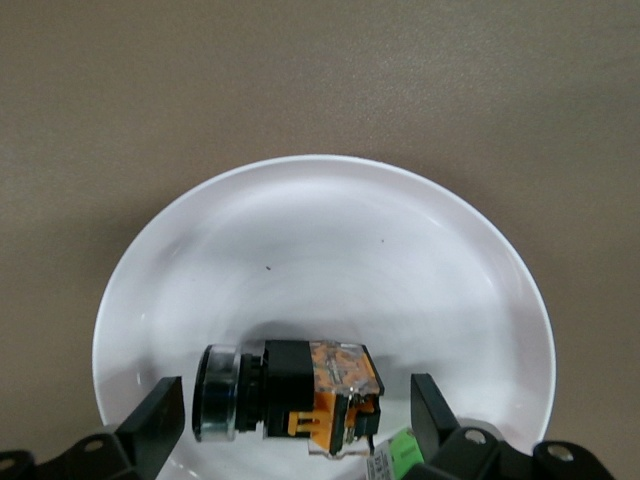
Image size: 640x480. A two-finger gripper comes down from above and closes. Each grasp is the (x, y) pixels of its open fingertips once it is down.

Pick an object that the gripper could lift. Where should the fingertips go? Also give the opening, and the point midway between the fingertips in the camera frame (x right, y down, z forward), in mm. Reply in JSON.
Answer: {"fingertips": [[285, 441], [298, 321]], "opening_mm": 57, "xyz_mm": [-13, 61, 164]}

